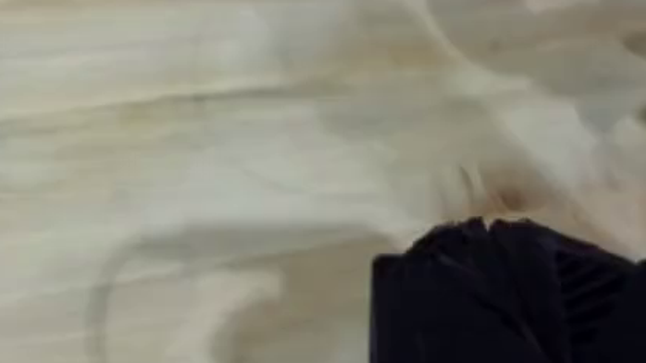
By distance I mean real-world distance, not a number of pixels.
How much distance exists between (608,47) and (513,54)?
0.091 m

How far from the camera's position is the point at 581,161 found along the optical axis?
1.553 feet

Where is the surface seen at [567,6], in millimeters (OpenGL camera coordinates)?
(221, 158, -498)

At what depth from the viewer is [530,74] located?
48.3 centimetres

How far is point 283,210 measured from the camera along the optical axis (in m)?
0.444

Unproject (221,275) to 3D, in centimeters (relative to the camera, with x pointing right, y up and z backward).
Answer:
(-7.6, -7.2, -43.2)

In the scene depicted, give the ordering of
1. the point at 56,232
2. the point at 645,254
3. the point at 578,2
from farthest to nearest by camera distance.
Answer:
the point at 578,2 > the point at 645,254 > the point at 56,232

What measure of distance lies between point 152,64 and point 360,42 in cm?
17.0

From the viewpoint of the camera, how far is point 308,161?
1.487ft

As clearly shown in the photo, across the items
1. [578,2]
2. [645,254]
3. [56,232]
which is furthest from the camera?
[578,2]

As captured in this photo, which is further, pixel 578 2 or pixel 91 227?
pixel 578 2

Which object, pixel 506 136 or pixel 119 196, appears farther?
pixel 506 136

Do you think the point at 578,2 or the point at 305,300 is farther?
the point at 578,2

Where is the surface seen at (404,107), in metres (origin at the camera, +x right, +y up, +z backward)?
(0.068, 0.062, -0.468)

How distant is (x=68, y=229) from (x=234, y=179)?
12.5 centimetres

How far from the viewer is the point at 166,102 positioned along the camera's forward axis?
45.2cm

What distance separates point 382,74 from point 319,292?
0.187 m

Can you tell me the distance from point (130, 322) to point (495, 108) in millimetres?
337

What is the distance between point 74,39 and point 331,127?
21.1 centimetres

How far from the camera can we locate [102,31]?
45.8 centimetres

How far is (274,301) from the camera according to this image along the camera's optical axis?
43.2 cm

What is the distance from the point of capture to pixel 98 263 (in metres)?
0.427

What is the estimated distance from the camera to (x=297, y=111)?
18.10 inches
